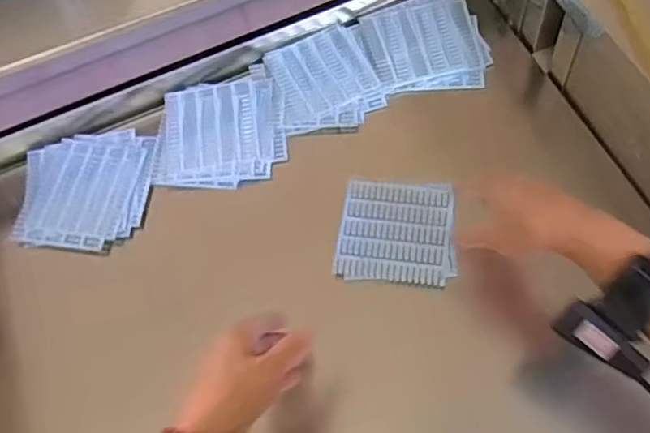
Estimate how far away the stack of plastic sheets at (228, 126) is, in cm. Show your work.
Opposite edges: (157, 136), (286, 137)
Actual span ≈ 14.7 cm
Span in the image = sqrt((286 - 157)^2 + (137 - 136)^2) = 129 px
Focal length ≈ 580 px
Depth = focal length * actual span / span in the image = 580 * 14.7 / 129 = 66.1 cm
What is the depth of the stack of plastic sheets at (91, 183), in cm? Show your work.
Opposite edges: (24, 190), (149, 190)
Actual span ≈ 13.6 cm
Span in the image = 149 - 24 = 125 px
Depth = focal length * actual span / span in the image = 580 * 13.6 / 125 = 63.1 cm
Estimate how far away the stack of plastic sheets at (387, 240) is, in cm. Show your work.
Opposite edges: (332, 259), (456, 259)
Actual span ≈ 12.5 cm
Span in the image = 456 - 332 = 124 px
Depth = focal length * actual span / span in the image = 580 * 12.5 / 124 = 58.5 cm
